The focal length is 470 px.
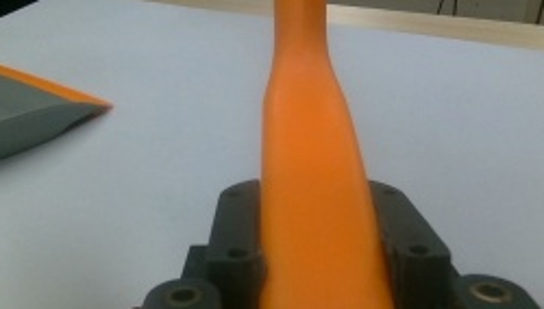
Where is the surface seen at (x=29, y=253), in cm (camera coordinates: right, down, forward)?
(-11.0, 4.5, 21.0)

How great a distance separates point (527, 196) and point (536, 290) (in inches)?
2.13

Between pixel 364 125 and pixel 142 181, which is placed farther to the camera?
pixel 364 125

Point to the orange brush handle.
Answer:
(310, 149)

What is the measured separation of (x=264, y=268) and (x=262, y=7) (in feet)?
1.494

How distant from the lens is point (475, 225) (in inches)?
7.91

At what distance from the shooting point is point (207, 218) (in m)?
0.219

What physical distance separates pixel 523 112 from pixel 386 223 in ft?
0.725

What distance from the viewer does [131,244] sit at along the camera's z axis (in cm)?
20.9

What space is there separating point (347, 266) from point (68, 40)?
42.1 cm

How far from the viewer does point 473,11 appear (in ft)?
4.362

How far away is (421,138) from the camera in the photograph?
0.845 feet

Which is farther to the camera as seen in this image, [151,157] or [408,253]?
[151,157]

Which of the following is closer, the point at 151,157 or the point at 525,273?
the point at 525,273

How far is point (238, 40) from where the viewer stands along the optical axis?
0.392 metres

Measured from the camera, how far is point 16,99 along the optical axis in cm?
33.1

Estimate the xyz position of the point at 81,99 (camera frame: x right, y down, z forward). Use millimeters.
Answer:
(-131, -38, 326)

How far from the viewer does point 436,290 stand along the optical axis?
0.076 m
